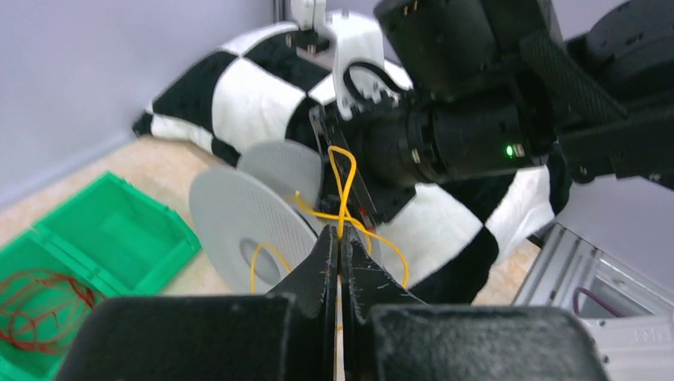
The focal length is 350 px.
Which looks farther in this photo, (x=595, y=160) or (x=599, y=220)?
(x=599, y=220)

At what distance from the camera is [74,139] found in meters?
0.620

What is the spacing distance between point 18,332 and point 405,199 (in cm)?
53.1

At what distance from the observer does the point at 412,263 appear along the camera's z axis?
45.8 centimetres

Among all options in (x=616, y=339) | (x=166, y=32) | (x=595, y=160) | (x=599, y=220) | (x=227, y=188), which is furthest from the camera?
(x=166, y=32)

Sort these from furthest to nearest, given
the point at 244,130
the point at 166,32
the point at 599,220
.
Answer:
the point at 166,32, the point at 599,220, the point at 244,130

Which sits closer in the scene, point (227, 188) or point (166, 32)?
point (227, 188)

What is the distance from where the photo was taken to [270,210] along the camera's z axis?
279 millimetres

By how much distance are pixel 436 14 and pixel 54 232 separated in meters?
0.568

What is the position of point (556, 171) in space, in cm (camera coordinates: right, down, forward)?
(33.5, -2.9, 52.5)

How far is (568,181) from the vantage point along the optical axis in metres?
0.548

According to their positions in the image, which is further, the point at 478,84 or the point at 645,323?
the point at 645,323

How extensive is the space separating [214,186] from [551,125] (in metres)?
0.258

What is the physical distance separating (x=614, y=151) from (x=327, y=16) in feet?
0.618

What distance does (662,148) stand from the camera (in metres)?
0.133

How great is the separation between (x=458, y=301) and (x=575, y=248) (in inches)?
12.96

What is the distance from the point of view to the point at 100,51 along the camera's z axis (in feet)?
1.884

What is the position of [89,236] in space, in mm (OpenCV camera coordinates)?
(-385, 71, 545)

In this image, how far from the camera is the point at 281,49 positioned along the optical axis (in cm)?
56.6

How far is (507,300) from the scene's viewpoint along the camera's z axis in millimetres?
556

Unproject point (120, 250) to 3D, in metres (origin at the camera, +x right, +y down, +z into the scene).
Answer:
(-0.334, 0.093, 0.541)

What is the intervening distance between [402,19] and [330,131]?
0.309 ft

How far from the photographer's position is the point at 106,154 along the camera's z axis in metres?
0.664
